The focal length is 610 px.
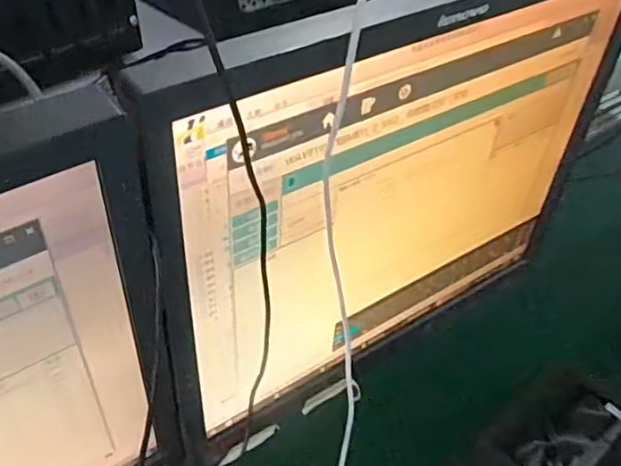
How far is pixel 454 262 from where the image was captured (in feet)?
1.68

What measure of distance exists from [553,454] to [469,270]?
0.40 meters

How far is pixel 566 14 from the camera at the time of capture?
393mm

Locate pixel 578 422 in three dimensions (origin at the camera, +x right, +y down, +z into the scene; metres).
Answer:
(0.343, 0.244, 0.833)

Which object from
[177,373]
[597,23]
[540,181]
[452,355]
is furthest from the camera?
[452,355]

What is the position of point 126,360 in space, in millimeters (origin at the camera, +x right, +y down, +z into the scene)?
(-102, 70, 331)

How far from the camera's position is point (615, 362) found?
947mm

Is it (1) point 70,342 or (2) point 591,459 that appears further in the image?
(2) point 591,459

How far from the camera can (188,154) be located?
0.893ft

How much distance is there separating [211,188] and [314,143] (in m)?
0.06

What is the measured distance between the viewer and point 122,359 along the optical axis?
0.33 m

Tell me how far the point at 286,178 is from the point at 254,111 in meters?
0.05

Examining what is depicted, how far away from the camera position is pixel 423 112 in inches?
14.19

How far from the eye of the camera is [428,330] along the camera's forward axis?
92.3 cm

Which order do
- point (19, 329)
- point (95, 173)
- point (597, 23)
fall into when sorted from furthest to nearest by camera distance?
point (597, 23) → point (19, 329) → point (95, 173)

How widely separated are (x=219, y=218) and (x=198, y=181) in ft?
0.10

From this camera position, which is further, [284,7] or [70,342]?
[284,7]

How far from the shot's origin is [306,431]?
0.74 meters

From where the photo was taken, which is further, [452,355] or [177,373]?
[452,355]

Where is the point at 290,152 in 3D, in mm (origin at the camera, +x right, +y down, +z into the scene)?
(-11, -42, 312)

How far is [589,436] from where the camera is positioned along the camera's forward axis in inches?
32.23

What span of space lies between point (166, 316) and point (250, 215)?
0.236ft

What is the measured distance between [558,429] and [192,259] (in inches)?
26.70
